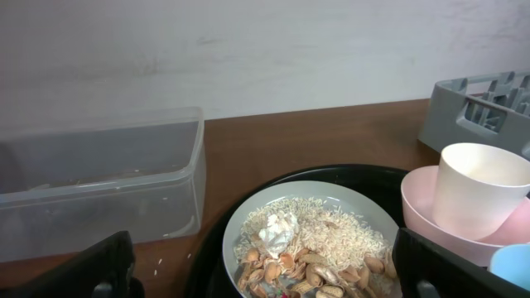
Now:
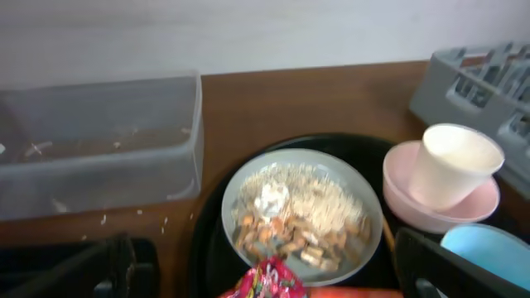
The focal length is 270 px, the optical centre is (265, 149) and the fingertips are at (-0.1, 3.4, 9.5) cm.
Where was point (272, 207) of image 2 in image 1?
[280, 238]
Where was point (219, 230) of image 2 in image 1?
[219, 270]
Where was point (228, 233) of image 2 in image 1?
[229, 271]
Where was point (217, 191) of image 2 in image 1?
[218, 227]
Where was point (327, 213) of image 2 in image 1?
[343, 247]
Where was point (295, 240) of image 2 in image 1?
[308, 278]
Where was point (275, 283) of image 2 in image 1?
out of view
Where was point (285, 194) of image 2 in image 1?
[293, 225]
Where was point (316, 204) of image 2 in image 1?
[330, 236]
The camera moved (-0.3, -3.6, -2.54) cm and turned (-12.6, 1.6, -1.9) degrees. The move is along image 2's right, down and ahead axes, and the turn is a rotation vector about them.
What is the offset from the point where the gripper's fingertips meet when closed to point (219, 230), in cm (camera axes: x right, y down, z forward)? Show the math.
Same point in image 1: (219, 270)
Lens distortion: small
Without the rotation = (219, 270) rotated by (12.6, -1.6, 1.9) degrees = (212, 203)
Disparity in y = 203 - 230 = -27 px
Pixels from centre = 203 - 149 = 54 px
Depth = (focal length × move down - pixels from centre × move ahead) / disparity = (270 × (-3.6) - 54 × (-2.54)) / (-27) = (-972 - (-137.16)) / (-27) = -834.84 / (-27) = 30.9 cm
Right of the camera = (x - centre x) × depth / focal length = (219 - 265) × 30.9 / 270 = -5.3 cm
Down from the camera = (y - centre y) × depth / focal length = (230 - 149) × 30.9 / 270 = 9.3 cm
Offset = (right, down, depth) - fingertips = (-5.3, 9.3, 30.9) - (-0.1, 3.4, 9.5) = (-5.2, 5.9, 21.4) cm
Is that point where the fingertips would close? no
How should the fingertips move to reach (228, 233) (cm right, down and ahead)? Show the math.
Same point in image 1: (229, 271)
Lens distortion: small
Without the rotation = (229, 271) rotated by (12.6, -1.6, 1.9) degrees = (221, 204)
Disparity in y = 204 - 233 = -29 px
Pixels from centre = 204 - 149 = 55 px
Depth = (focal length × move down - pixels from centre × move ahead) / disparity = (270 × (-3.6) - 55 × (-2.54)) / (-29) = (-972 - (-139.7)) / (-29) = -832.3 / (-29) = 28.7 cm
Right of the camera = (x - centre x) × depth / focal length = (228 - 265) × 28.7 / 270 = -3.9 cm
Down from the camera = (y - centre y) × depth / focal length = (233 - 149) × 28.7 / 270 = 8.9 cm
Offset = (right, down, depth) - fingertips = (-3.9, 8.9, 28.7) - (-0.1, 3.4, 9.5) = (-3.8, 5.5, 19.2) cm
Is that point where the fingertips would close? no
